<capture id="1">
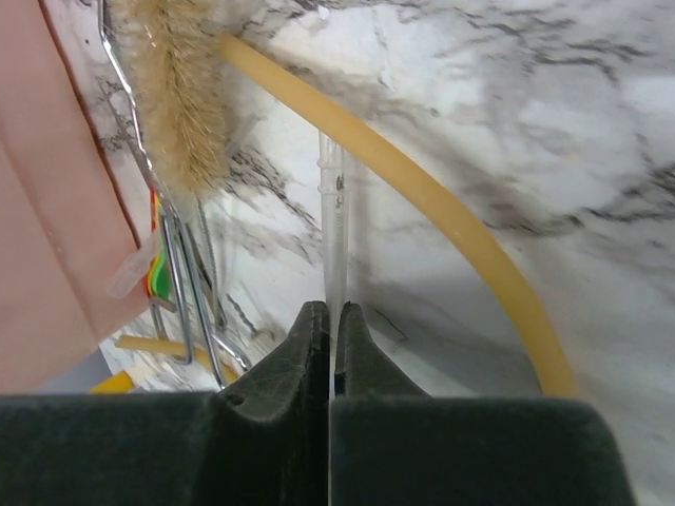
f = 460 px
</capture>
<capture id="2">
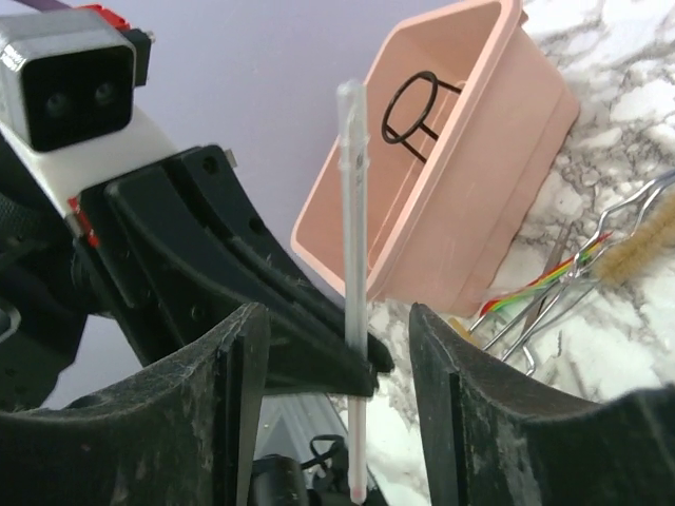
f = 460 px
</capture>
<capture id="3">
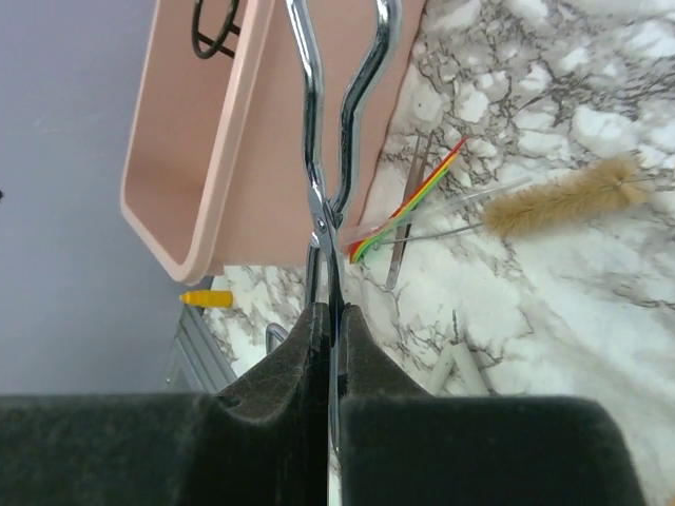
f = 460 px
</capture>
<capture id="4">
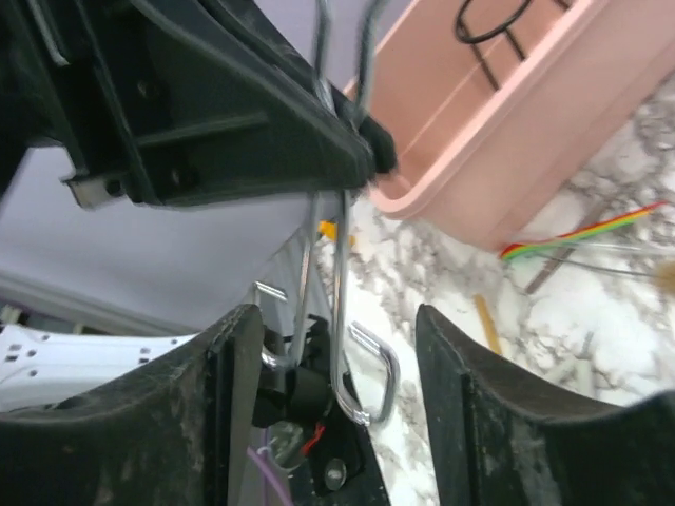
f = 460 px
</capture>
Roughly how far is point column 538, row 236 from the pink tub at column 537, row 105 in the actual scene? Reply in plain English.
Straight-line distance, point column 538, row 236 to the pink tub at column 537, row 105: 13.1 cm.

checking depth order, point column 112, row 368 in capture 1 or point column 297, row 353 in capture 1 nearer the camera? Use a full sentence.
Between point column 112, row 368 in capture 1 and point column 297, row 353 in capture 1, the one that comes first in depth is point column 297, row 353 in capture 1.

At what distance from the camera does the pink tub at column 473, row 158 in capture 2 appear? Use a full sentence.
The distance between the lens and the pink tub at column 473, row 158 in capture 2 is 39.2 cm.

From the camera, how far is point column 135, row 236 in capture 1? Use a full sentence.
Point column 135, row 236 in capture 1 lies at roughly 25.8 cm from the camera.

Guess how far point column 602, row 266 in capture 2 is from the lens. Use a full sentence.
From the look of it, point column 602, row 266 in capture 2 is 34.5 cm from the camera.

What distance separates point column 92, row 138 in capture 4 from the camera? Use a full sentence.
The estimated depth of point column 92, row 138 in capture 4 from the camera is 15.6 cm.

